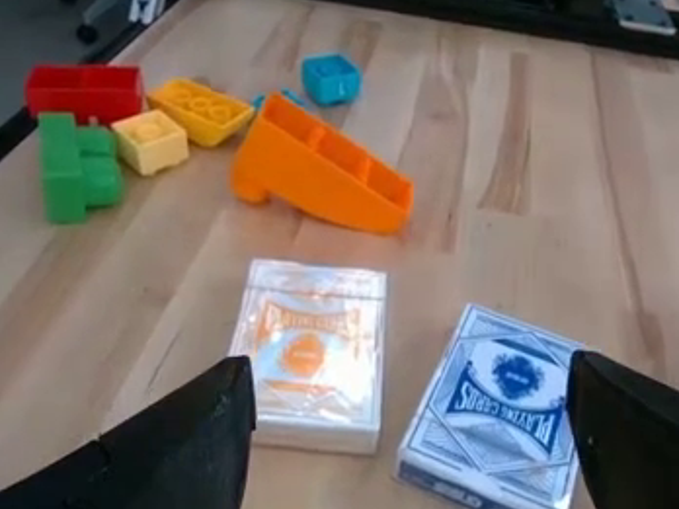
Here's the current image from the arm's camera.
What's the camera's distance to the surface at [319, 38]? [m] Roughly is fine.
0.55 meters, roughly.
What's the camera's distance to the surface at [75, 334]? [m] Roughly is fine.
0.30 meters, roughly.
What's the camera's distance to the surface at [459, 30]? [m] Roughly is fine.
0.59 meters, roughly.
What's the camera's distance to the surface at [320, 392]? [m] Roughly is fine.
0.26 meters, roughly.
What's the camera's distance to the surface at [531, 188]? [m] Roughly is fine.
0.41 meters, roughly.
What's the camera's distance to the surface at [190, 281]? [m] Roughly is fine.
0.33 meters, roughly.
